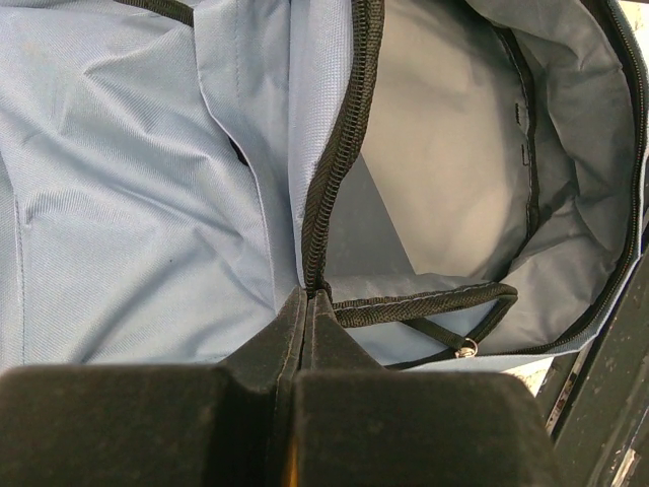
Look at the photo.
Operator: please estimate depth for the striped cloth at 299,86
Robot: I can't answer that: there isn't a striped cloth in the photo.
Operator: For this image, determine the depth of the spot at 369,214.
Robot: Depth: 26.9 cm.
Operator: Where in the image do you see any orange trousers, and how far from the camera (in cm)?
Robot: The camera can't see the orange trousers from here.
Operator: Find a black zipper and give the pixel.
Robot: 340,152
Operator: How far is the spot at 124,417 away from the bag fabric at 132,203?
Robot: Around 24.6 cm.
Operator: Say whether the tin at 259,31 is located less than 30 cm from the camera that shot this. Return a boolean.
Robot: I don't see the tin anywhere in the frame.
